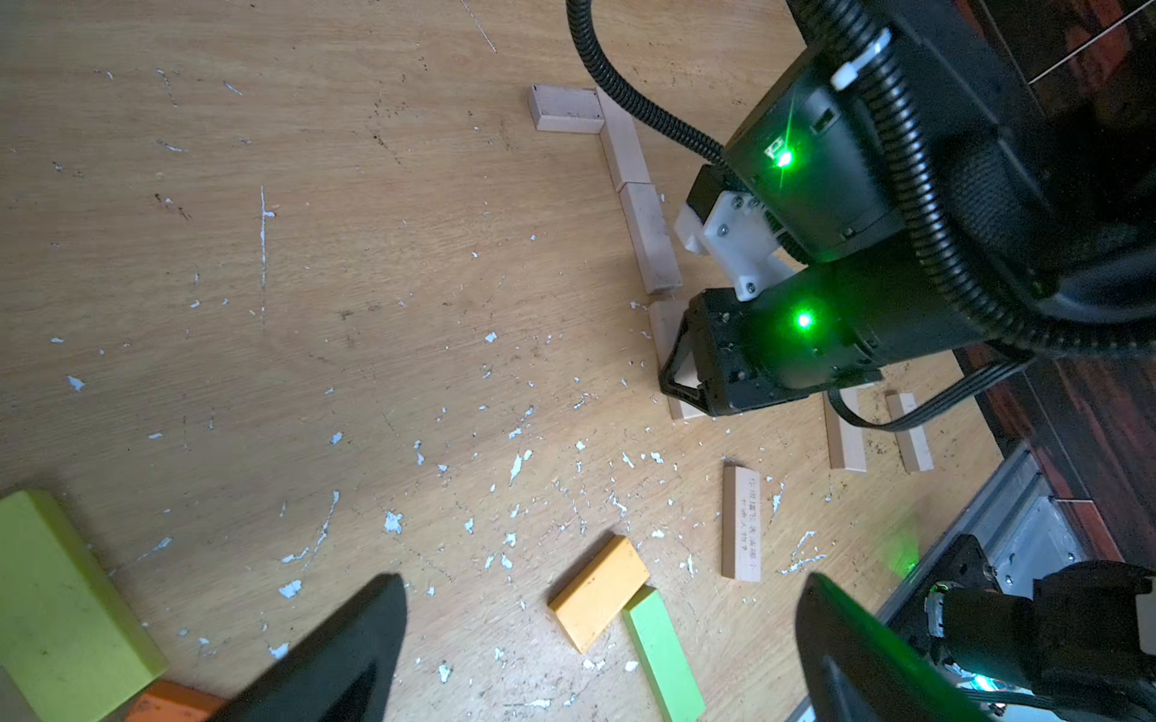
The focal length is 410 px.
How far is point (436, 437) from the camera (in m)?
0.241
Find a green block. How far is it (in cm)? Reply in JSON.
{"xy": [644, 612], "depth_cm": 25.4}
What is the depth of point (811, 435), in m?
0.373
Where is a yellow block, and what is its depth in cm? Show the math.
Pixel: (612, 577)
Edge pixels: (581, 573), (619, 611)
Size in the image = √((619 - 581)² + (611 - 573)²) = 54 px
Real size ≈ 3.3 cm
Distance = focal length · real size / size in the image = 410 · 3.3 / 54 = 25.1 cm
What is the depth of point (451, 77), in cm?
30.9
